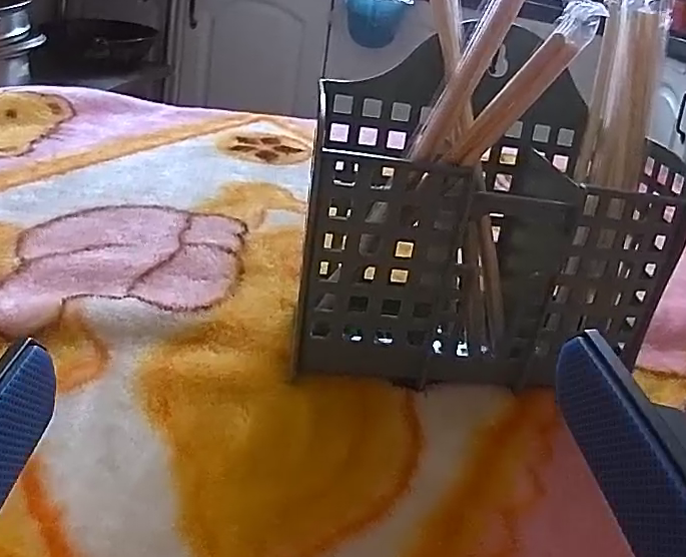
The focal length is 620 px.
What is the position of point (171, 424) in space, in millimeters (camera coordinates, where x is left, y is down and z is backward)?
(67, 60, -237)

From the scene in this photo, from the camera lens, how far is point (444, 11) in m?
0.208

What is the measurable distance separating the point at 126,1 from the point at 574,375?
1.750 metres

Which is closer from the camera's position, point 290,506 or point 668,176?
point 290,506

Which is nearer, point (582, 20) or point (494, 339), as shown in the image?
point (582, 20)

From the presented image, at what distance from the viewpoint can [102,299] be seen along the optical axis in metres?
0.295

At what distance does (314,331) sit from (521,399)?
0.104m

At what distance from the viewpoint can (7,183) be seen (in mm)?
403

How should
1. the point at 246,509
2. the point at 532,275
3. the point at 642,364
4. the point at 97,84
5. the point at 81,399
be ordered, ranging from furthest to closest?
the point at 97,84 → the point at 642,364 → the point at 532,275 → the point at 81,399 → the point at 246,509

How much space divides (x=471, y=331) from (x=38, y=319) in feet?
0.672

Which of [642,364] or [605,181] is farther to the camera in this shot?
[642,364]

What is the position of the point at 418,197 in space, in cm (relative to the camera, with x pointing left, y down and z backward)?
(-3.0, -3.1, -24.2)

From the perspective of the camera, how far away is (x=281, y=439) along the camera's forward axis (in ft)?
0.793

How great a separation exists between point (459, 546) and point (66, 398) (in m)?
0.164

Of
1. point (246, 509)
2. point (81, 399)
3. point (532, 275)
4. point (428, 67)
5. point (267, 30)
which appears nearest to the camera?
point (246, 509)

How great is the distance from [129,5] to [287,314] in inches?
60.84

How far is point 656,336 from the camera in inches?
13.61

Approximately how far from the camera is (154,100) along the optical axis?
63.52 inches

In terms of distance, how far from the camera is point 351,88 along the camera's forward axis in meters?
0.289

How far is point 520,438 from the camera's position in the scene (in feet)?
0.855

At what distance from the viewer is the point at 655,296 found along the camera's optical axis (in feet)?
0.892

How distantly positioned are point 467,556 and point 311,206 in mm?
145

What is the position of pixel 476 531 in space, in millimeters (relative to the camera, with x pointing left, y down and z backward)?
(-50, 95, -212)
